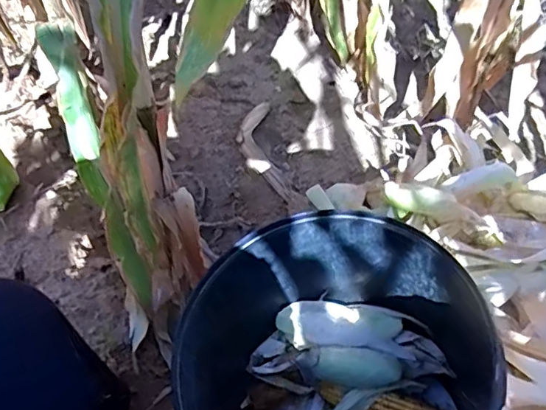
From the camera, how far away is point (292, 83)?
1.405m

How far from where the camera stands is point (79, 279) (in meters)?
0.898

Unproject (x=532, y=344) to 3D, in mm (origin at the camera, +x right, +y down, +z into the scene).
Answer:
(329, 177, 665)

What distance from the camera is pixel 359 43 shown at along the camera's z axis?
1.382m

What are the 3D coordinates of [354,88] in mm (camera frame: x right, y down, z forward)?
(218, -309, 1399)

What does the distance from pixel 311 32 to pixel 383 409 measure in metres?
1.213

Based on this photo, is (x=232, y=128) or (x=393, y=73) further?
(x=393, y=73)

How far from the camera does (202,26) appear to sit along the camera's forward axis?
2.177 ft

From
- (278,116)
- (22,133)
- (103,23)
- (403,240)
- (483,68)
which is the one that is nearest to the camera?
(103,23)

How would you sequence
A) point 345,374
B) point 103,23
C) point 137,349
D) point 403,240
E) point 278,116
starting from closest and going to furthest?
1. point 103,23
2. point 403,240
3. point 345,374
4. point 137,349
5. point 278,116

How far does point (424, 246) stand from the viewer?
554 mm

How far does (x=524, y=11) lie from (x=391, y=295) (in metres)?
0.664

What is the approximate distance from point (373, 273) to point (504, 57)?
2.413 feet

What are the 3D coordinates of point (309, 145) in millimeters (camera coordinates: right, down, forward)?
(88, -141, 1248)

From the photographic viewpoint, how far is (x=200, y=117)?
1.214 meters

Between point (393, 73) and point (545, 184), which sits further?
point (393, 73)

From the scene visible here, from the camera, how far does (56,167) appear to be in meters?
1.142

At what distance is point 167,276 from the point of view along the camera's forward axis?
82.8 cm

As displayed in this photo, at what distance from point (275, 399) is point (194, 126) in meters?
0.672

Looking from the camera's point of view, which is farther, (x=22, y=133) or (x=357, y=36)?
(x=357, y=36)

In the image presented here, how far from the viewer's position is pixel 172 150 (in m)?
1.167

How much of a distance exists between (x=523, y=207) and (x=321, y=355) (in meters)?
0.467

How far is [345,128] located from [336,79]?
0.212 meters
